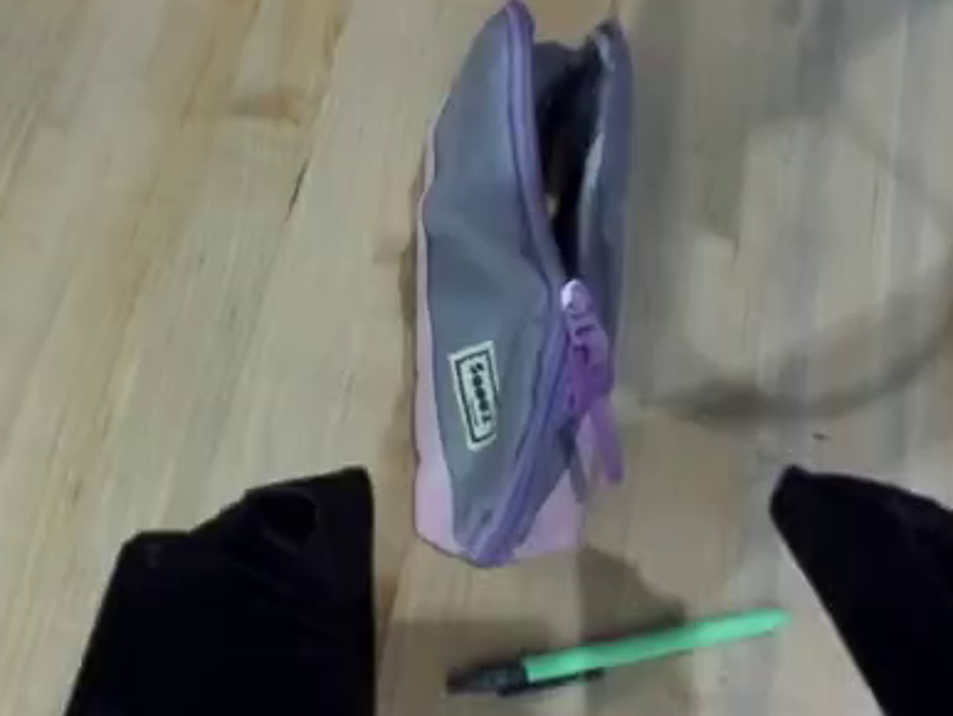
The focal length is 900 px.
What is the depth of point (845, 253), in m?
0.428
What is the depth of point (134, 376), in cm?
41.0
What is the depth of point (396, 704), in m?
0.369
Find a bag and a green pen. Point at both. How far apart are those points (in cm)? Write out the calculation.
Bag: at (529, 144), depth ≈ 32.9 cm
Green pen: at (539, 670), depth ≈ 36.5 cm
Gap in the image plane ≈ 20.2 cm
Depth gap = 36.5 - 32.9 = 3.6 cm
Straight-line distance = sqrt(gap in the image plane^2 + depth gap^2) = sqrt(20.2^2 + 3.6^2) = 20.5 cm
